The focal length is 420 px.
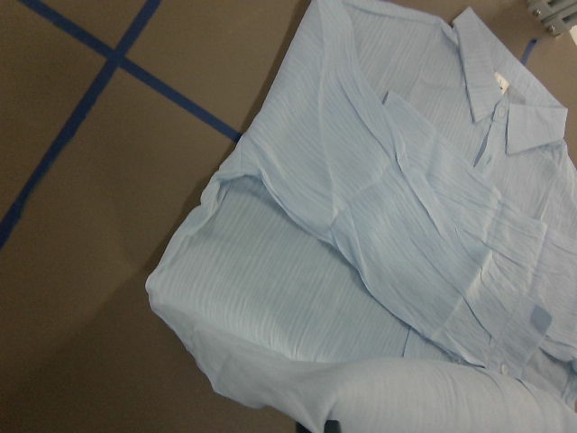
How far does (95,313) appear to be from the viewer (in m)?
0.309

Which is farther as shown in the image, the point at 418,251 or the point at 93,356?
the point at 418,251

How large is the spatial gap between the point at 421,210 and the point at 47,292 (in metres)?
0.344

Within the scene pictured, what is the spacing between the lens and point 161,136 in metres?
0.344

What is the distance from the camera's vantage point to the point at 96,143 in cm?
32.4

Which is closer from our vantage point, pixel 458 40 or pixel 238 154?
pixel 238 154

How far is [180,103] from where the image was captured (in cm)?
35.3

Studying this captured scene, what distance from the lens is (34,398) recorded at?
0.289m

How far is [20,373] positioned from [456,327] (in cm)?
38.6

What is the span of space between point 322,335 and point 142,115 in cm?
24.1

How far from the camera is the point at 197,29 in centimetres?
36.8

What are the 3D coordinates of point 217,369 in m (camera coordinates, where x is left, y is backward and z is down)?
(0.038, -0.225, 0.081)

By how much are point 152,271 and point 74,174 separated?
0.094 meters

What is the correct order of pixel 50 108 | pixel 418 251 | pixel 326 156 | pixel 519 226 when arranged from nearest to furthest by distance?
pixel 50 108 → pixel 326 156 → pixel 418 251 → pixel 519 226

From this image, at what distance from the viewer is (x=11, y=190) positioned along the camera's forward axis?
299 millimetres

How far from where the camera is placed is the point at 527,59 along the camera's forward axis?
0.528m

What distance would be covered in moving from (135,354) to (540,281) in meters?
0.445

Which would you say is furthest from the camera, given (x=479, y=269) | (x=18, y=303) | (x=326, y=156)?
(x=479, y=269)

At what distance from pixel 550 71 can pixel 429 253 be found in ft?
1.046

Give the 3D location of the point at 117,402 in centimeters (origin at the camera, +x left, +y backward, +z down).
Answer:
(12.6, -30.8, 13.5)

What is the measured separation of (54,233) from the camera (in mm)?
306

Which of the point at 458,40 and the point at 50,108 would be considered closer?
the point at 50,108

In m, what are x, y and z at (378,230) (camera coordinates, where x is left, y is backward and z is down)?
(-0.087, -0.411, 0.011)
